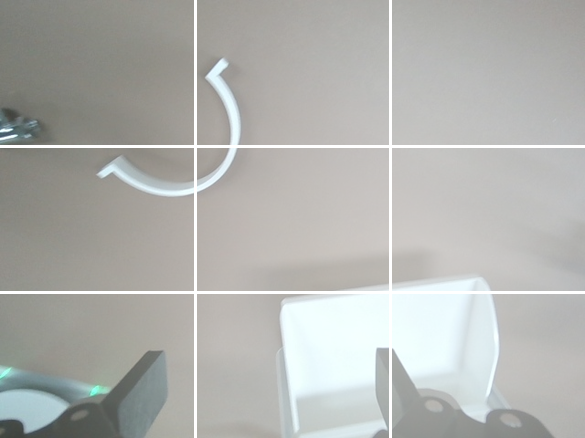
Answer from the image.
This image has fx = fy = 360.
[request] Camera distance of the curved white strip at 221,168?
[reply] 41.8 centimetres.
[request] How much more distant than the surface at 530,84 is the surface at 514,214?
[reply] 8.0 centimetres.
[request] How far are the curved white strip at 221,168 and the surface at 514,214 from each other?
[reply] 40.7 centimetres.
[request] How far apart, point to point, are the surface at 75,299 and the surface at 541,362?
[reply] 79.6 centimetres.
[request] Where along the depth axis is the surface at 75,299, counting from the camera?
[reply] 50.3 centimetres.
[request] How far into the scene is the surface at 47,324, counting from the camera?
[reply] 51.9 centimetres.
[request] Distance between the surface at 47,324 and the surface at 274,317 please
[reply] 33.7 centimetres.
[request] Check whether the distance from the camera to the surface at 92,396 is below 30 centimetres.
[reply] No.
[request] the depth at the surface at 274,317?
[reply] 54.8 centimetres.
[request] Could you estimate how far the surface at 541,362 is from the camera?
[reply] 64.7 centimetres.
